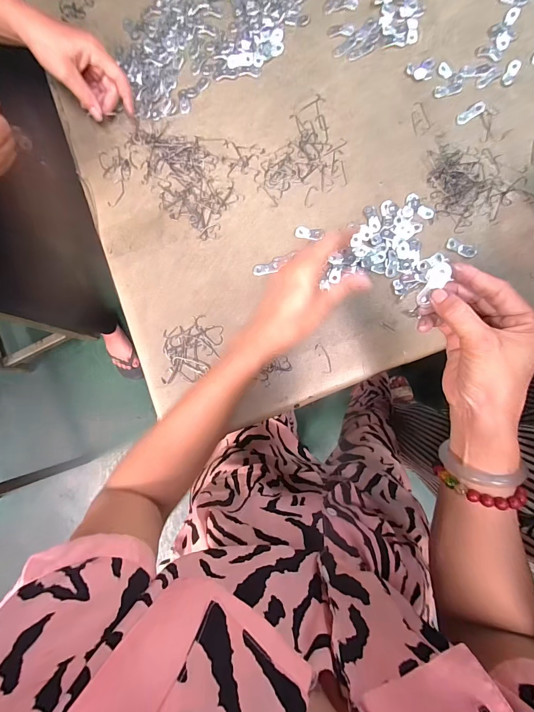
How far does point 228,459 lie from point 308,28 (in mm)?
652

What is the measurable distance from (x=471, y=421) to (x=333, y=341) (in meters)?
0.199

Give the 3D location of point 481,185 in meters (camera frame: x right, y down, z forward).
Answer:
(0.282, -0.224, 0.437)

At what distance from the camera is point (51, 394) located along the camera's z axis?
1315mm

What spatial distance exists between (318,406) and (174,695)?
1.084 metres

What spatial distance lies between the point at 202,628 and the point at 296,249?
40.4cm

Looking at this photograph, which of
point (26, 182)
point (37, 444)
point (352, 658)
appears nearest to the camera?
point (352, 658)

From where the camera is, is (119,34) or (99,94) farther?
(119,34)

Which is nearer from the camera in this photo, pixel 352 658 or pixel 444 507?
pixel 352 658

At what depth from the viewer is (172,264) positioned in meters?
0.463

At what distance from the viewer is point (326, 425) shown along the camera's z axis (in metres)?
1.205

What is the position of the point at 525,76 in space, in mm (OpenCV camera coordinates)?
(352, -379, 452)

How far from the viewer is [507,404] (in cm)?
24.8

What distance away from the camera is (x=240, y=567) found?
262mm

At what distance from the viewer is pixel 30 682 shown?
131 millimetres

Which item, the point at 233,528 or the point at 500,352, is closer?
the point at 500,352

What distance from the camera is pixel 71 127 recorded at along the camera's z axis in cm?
49.6

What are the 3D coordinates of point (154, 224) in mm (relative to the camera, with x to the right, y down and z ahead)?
(-159, -186, 472)

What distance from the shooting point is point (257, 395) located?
17.09 inches

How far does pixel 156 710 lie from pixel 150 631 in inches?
1.32

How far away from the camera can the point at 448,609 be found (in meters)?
0.315

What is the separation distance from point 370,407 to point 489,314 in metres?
0.592

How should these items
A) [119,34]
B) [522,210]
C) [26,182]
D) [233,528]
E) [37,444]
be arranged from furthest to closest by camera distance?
1. [37,444]
2. [26,182]
3. [119,34]
4. [522,210]
5. [233,528]
